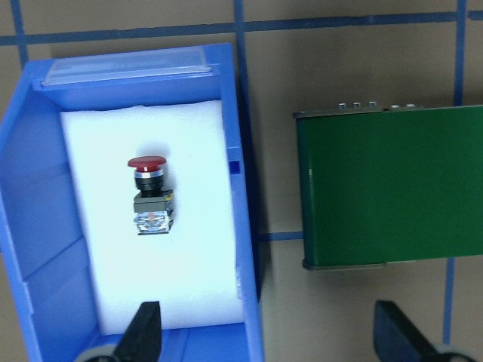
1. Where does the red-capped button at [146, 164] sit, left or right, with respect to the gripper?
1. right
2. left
2. left
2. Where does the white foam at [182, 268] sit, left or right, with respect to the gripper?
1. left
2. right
1. left
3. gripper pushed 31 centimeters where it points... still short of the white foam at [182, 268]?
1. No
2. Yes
1. No
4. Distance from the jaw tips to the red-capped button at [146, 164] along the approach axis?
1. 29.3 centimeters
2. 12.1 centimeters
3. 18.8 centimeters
3. 18.8 centimeters
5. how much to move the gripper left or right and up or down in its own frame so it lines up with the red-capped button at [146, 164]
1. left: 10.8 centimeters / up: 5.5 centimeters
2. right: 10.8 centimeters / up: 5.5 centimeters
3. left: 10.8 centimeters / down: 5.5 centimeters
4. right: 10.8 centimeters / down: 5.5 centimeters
1. left: 10.8 centimeters / up: 5.5 centimeters
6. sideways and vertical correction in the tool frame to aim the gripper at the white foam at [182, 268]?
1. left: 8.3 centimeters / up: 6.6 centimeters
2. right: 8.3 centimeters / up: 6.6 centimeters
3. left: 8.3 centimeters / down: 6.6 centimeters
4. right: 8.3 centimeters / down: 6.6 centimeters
3. left: 8.3 centimeters / down: 6.6 centimeters
